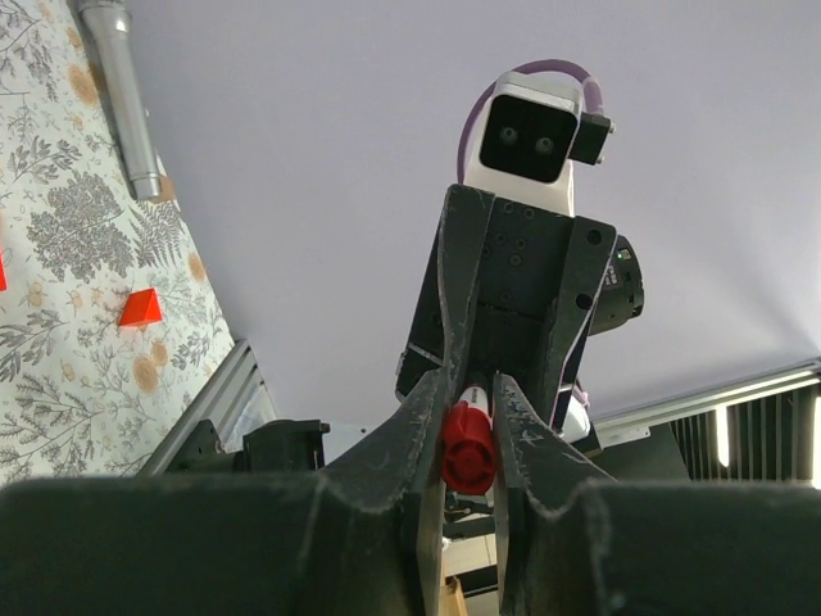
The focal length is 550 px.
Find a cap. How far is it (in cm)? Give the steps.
Position in the image: (467, 429)
Edge pixels: (467, 494), (470, 407)
Span in the image = sqrt((470 - 467)^2 + (494 - 407)^2) = 87 px
Real span ≈ 1.9 cm
Distance from the camera = focal length * real span / span in the image = 550 * 1.9 / 87 = 12.0 cm
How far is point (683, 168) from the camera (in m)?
0.821
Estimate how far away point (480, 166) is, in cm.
27.6
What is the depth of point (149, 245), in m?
0.617
